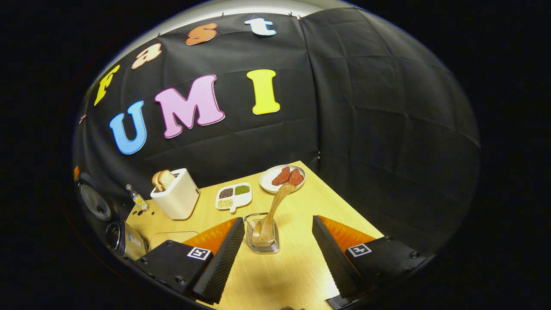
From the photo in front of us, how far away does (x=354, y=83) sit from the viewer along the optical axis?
57.9 centimetres

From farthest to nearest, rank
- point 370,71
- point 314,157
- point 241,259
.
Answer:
point 314,157
point 370,71
point 241,259

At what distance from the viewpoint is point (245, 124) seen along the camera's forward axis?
0.724 meters

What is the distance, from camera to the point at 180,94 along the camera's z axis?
515 millimetres

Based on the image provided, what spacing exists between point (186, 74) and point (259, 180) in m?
0.748

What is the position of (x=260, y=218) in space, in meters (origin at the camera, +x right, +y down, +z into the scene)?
(-0.041, 0.178, 0.325)

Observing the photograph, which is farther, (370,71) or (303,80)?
(303,80)

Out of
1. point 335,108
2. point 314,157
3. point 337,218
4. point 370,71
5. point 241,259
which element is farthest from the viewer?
point 314,157

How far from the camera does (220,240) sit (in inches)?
3.49

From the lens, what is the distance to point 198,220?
0.417m

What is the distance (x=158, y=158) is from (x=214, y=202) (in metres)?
0.455

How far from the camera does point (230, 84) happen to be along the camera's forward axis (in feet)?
2.018

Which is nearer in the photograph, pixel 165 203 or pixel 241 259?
pixel 241 259

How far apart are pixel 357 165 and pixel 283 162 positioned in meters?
0.483

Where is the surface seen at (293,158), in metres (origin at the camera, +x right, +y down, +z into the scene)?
(0.120, -0.001, 0.926)

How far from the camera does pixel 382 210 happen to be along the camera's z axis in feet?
2.100

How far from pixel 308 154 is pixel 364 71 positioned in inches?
29.22

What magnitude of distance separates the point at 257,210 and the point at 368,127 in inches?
28.50

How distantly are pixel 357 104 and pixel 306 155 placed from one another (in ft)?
1.725

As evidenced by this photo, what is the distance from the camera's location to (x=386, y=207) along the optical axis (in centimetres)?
61.3

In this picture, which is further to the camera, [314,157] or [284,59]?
[314,157]

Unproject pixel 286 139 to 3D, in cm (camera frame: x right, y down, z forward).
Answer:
(6.8, -13.6, 85.8)

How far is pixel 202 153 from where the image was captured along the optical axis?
672 millimetres
